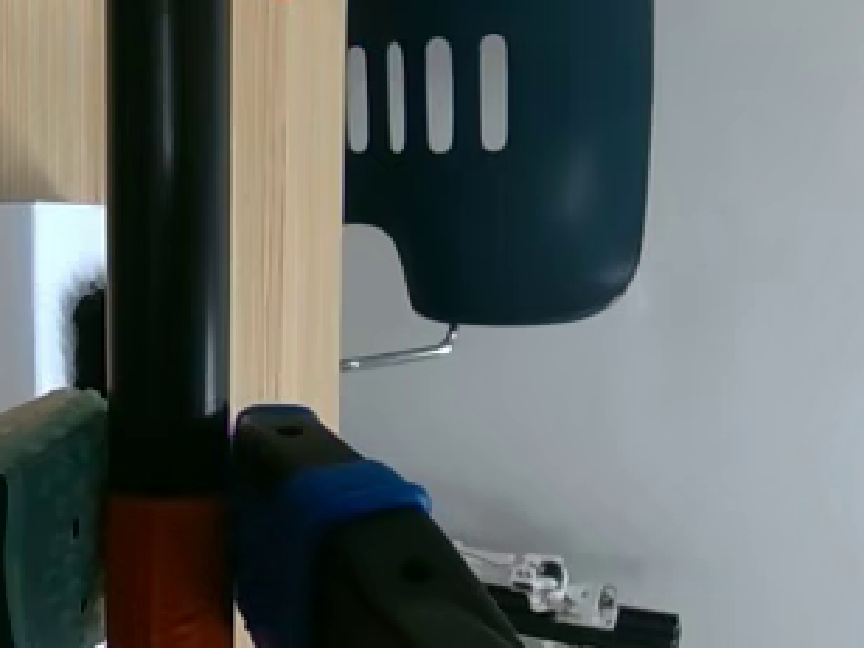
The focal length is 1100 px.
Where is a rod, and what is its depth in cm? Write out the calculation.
Pixel: (172, 166)
Edges: (107, 418), (228, 417)
Size in the image = sqrt((228 - 107)^2 + (418 - 417)^2) = 121 px
Actual size ≈ 1.3 cm
Depth = focal length * actual size / size in the image = 1100 * 1.3 / 121 = 11.8 cm
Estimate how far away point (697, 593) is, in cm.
197.4
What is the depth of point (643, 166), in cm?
106.3
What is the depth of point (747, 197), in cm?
159.3
